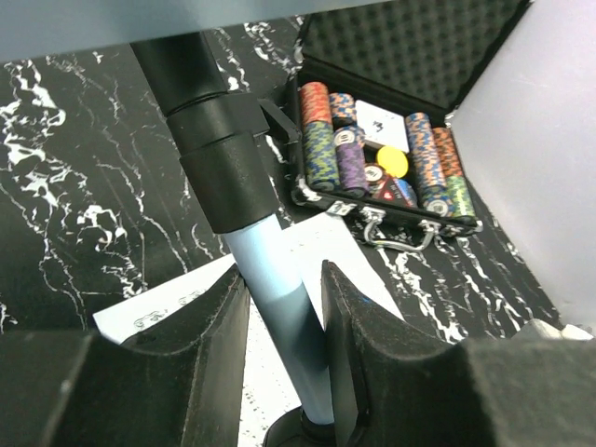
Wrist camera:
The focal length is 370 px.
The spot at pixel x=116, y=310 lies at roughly 30.7 centimetres from the camera.
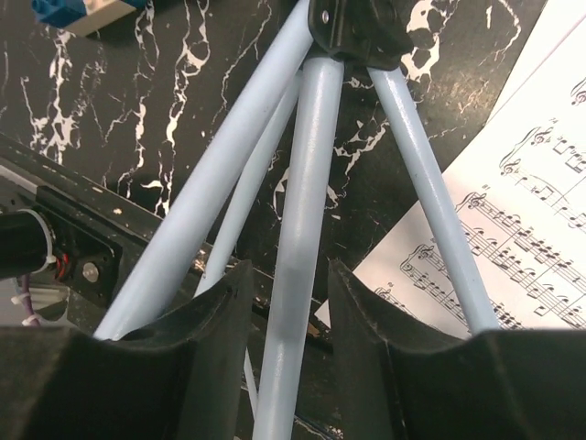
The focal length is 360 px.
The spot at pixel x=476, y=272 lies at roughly 17.5 centimetres from the camera.
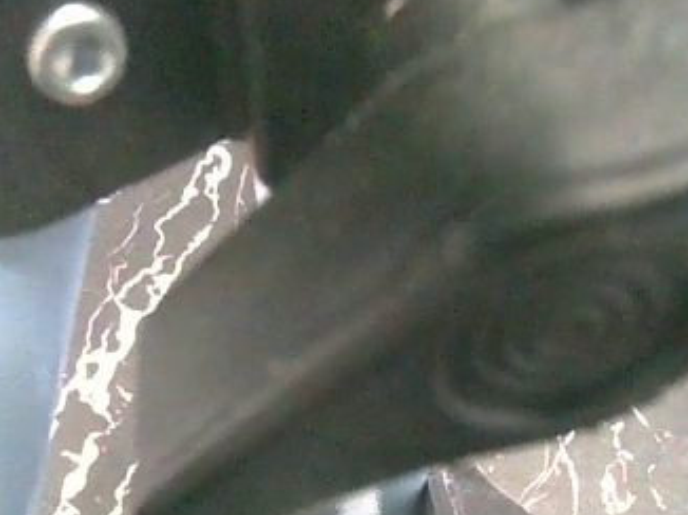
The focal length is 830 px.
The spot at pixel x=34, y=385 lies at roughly 8.1 centimetres from the camera.
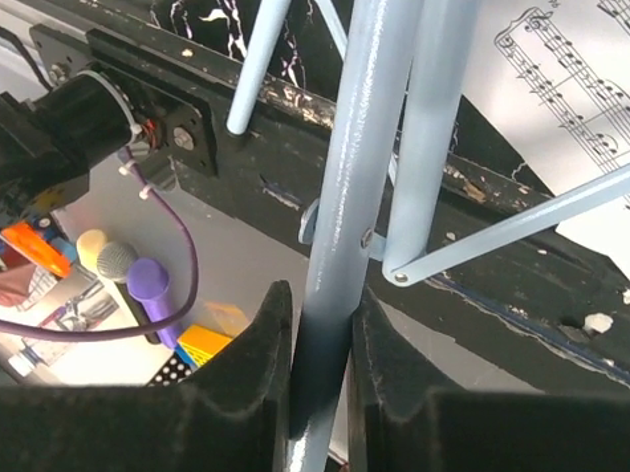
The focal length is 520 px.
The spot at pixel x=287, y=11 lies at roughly 25.1 centimetres from the camera.
